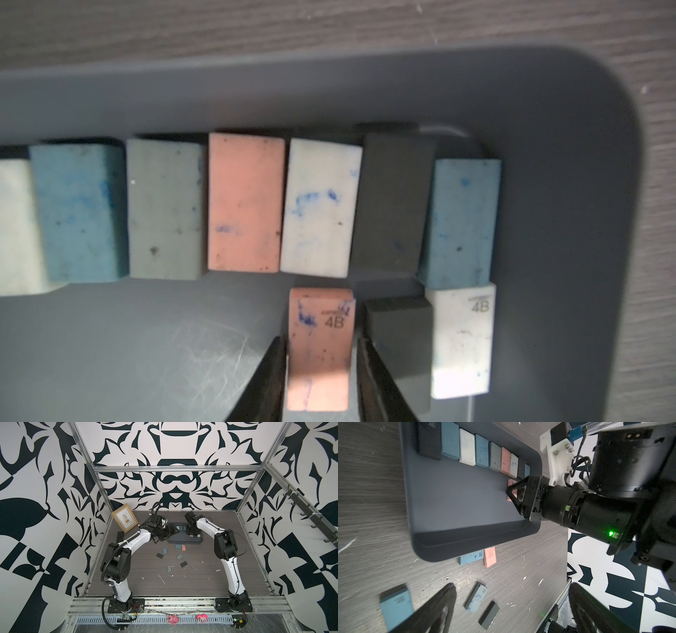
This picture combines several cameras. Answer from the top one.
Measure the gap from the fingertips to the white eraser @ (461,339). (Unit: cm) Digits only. 5.2
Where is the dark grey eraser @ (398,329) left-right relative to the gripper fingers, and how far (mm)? 27 right
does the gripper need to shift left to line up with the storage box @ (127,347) yes
